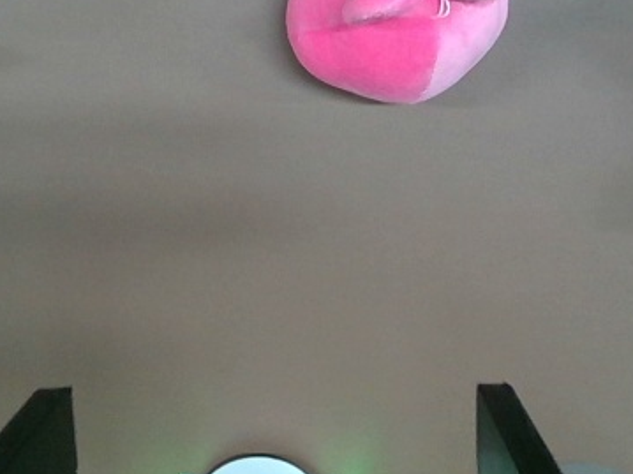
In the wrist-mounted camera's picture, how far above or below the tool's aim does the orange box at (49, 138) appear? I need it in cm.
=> not in frame
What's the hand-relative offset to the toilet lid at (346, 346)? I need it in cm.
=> toilet lid not visible
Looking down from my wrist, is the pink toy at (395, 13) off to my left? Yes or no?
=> no
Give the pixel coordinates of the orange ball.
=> no orange ball visible
